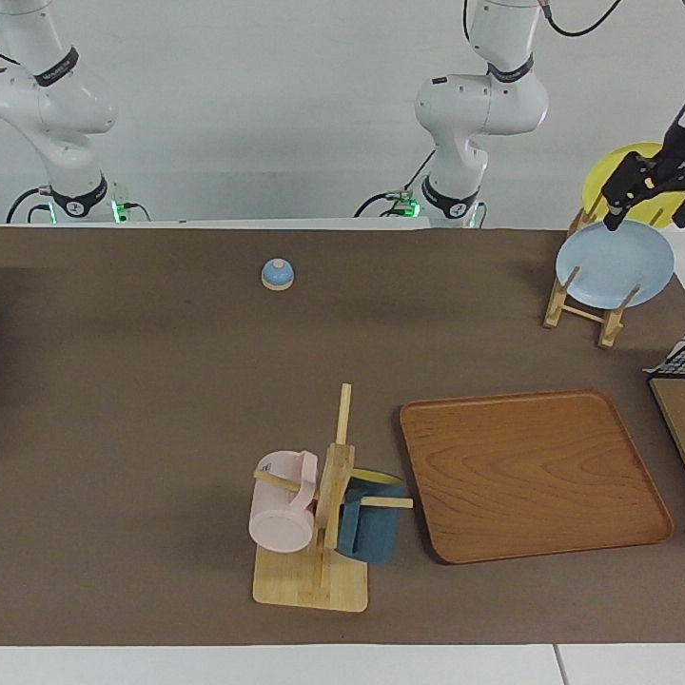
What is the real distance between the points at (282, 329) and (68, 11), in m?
1.014
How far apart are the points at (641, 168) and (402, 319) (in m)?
0.511
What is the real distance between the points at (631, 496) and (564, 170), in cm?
136.0
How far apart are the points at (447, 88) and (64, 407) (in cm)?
91.1
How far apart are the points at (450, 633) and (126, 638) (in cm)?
43.8
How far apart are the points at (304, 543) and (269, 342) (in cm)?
45.1
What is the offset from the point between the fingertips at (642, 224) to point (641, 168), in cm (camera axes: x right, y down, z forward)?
-6.1, -4.2, -9.2
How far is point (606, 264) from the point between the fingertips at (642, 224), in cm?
35.8
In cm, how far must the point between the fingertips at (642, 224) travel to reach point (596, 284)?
38.4
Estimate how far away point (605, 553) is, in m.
0.860
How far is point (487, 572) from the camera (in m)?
0.845
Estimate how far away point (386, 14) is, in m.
1.492
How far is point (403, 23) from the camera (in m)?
1.511
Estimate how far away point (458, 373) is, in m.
1.043
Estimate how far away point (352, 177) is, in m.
1.928
